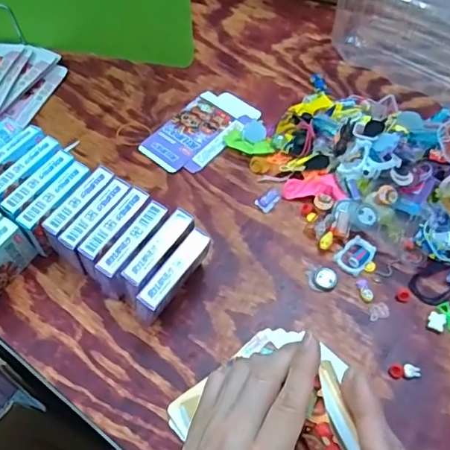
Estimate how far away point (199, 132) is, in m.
0.65
